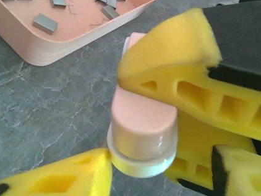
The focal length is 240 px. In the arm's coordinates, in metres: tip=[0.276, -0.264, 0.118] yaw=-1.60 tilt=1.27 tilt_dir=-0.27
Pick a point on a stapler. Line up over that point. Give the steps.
Stapler: pixel (144, 129)
Going straight down, the gripper lands at: (162, 158)
Gap right in the image ≈ -0.020 m
Gap up in the image ≈ -0.002 m
Image right, in the arm's axes = (cos(yaw), sin(yaw)) = (cos(-1.60), sin(-1.60)) = (-0.029, -1.000)
Image up, in the arm's axes = (-sin(yaw), cos(yaw)) = (1.000, -0.029)
Move = gap right · image right + gap up · image up = -0.020 · (-0.029, -1.000) + (-0.002) · (1.000, -0.029) = (-0.001, 0.020) m
Goal = tip + move = (0.276, -0.264) + (-0.001, 0.020) = (0.275, -0.244) m
Length of the move = √((-0.001)² + 0.020²) = 0.02002 m
Lined up already (within 0.02 m)? 0.02002 ≥ 0.02, so no
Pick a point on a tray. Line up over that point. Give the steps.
Tray: pixel (57, 52)
Going straight down, the gripper lands at: (162, 158)
Gap right in the image ≈ -0.043 m
Gap up in the image ≈ 0.097 m
Image right, in the arm's axes = (cos(yaw), sin(yaw)) = (cos(-1.60), sin(-1.60)) = (-0.029, -1.000)
Image up, in the arm's axes = (-sin(yaw), cos(yaw)) = (1.000, -0.029)
Move = gap right · image right + gap up · image up = -0.043 · (-0.029, -1.000) + 0.097 · (1.000, -0.029) = (0.098, 0.040) m
Goal = tip + move = (0.276, -0.264) + (0.098, 0.040) = (0.374, -0.224) m
Length of the move = √(0.098² + 0.040²) = 0.106 m
Lined up already (within 0.02 m)? 0.106 ≥ 0.02, so no
